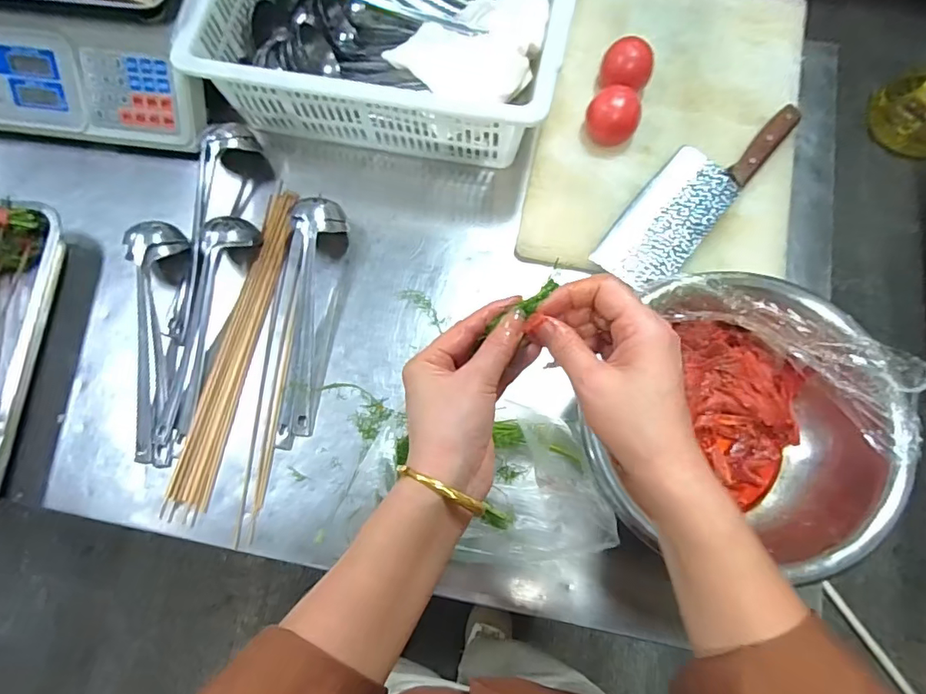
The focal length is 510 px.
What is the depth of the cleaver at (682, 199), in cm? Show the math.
Edges: (789, 104), (639, 293)
Physical size ≈ 28.6 cm
Size in pixels = √((789 − 639)² + (293 − 104)²) = 241 px
Distance = focal length × physical size ÷ size in pixels = 510 × 28.6 ÷ 241 = 60.5 cm
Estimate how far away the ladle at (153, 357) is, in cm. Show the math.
Edges: (138, 223), (151, 464)
Physical size ≈ 27.0 cm
Size in pixels = √((151 − 138)² + (464 − 223)²) = 241 px
Distance = focal length × physical size ÷ size in pixels = 510 × 27.0 ÷ 241 = 57.1 cm
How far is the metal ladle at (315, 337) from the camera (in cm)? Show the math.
Edges: (323, 197), (304, 438)
Physical size ≈ 27.4 cm
Size in pixels = √((323 − 304)² + (438 − 197)²) = 242 px
Distance = focal length × physical size ÷ size in pixels = 510 × 27.4 ÷ 242 = 57.7 cm
